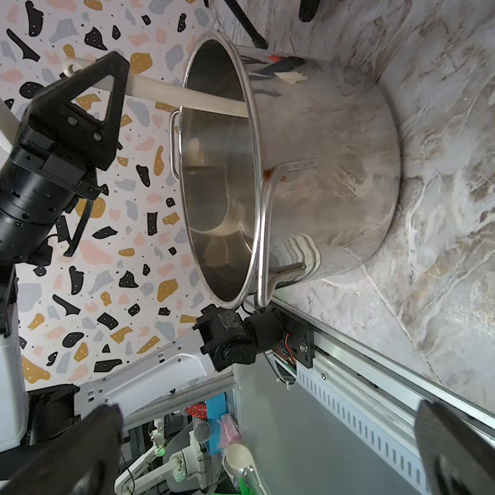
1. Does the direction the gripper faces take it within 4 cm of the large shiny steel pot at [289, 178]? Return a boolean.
true
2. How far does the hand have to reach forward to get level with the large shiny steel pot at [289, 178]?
approx. 17.5 cm
